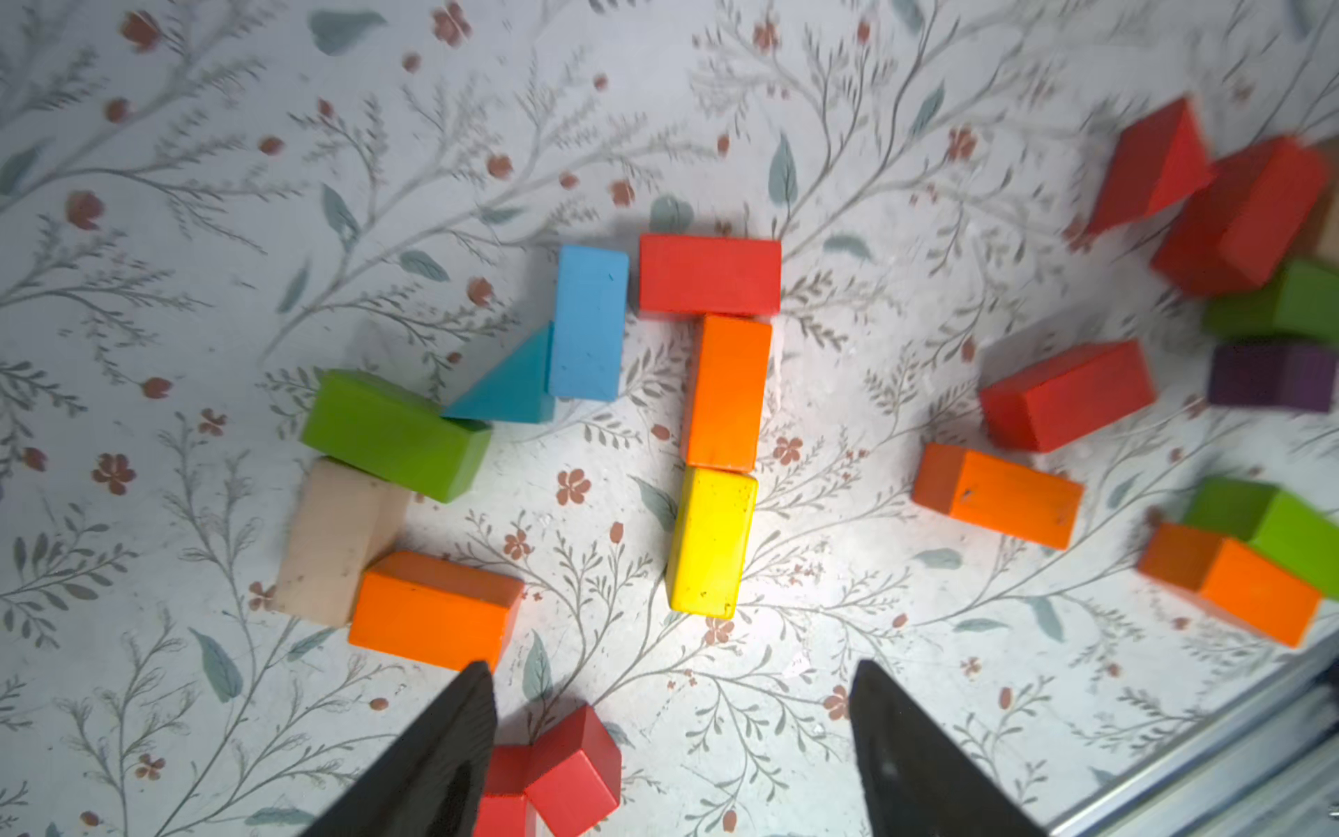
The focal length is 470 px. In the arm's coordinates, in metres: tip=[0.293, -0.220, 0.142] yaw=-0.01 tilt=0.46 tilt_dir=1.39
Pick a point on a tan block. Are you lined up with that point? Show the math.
Tan block: pixel (351, 510)
Spot straight below the gripper: (647, 528)
Error right in the image ≈ -0.117 m
Error up in the image ≈ 0.017 m
Image right, in the arm's axes = (cos(yaw), sin(yaw)) = (cos(-0.01), sin(-0.01)) = (1.000, -0.010)
Image up, in the arm's axes = (-sin(yaw), cos(yaw)) = (0.010, 1.000)
Move = error right * image right + error up * image up = -0.117 * (1.000, -0.010) + 0.017 * (0.010, 1.000) = (-0.117, 0.018) m
New position = tip + move = (0.293, -0.220) + (-0.117, 0.018) = (0.176, -0.202) m
Length of the move = sqrt((-0.117)^2 + 0.018^2) = 0.118 m
Lined up (within 0.02 m)? 0.118 >= 0.02, so no
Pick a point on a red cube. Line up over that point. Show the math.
Red cube: pixel (574, 786)
Spot straight below the gripper: (647, 528)
Error right in the image ≈ -0.032 m
Error up in the image ≈ -0.095 m
Image right, in the arm's axes = (cos(yaw), sin(yaw)) = (cos(-0.01), sin(-0.01)) = (1.000, -0.010)
Image up, in the arm's axes = (-sin(yaw), cos(yaw)) = (0.010, 1.000)
Move = error right * image right + error up * image up = -0.032 * (1.000, -0.010) + (-0.095) * (0.010, 1.000) = (-0.033, -0.095) m
New position = tip + move = (0.293, -0.220) + (-0.033, -0.095) = (0.260, -0.315) m
Length of the move = sqrt((-0.033)^2 + (-0.095)^2) = 0.101 m
Already lined up (within 0.02 m)? 0.101 >= 0.02, so no
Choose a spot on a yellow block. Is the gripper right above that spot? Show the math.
Yellow block: pixel (704, 573)
Spot straight below the gripper: (647, 528)
Error right in the image ≈ 0.023 m
Error up in the image ≈ -0.012 m
Image right, in the arm's axes = (cos(yaw), sin(yaw)) = (cos(-0.01), sin(-0.01)) = (1.000, -0.010)
Image up, in the arm's axes = (-sin(yaw), cos(yaw)) = (0.010, 1.000)
Move = error right * image right + error up * image up = 0.023 * (1.000, -0.010) + (-0.012) * (0.010, 1.000) = (0.023, -0.012) m
New position = tip + move = (0.293, -0.220) + (0.023, -0.012) = (0.316, -0.232) m
Length of the move = sqrt(0.023^2 + (-0.012)^2) = 0.026 m
Lined up (within 0.02 m)? 0.026 >= 0.02, so no
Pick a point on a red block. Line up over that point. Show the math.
Red block: pixel (1085, 388)
Spot straight below the gripper: (647, 528)
Error right in the image ≈ 0.193 m
Error up in the image ≈ 0.061 m
Image right, in the arm's axes = (cos(yaw), sin(yaw)) = (cos(-0.01), sin(-0.01)) = (1.000, -0.010)
Image up, in the arm's axes = (-sin(yaw), cos(yaw)) = (0.010, 1.000)
Move = error right * image right + error up * image up = 0.193 * (1.000, -0.010) + 0.061 * (0.010, 1.000) = (0.194, 0.059) m
New position = tip + move = (0.293, -0.220) + (0.194, 0.059) = (0.487, -0.161) m
Length of the move = sqrt(0.194^2 + 0.059^2) = 0.203 m
Already lined up (within 0.02 m)? 0.203 >= 0.02, so no
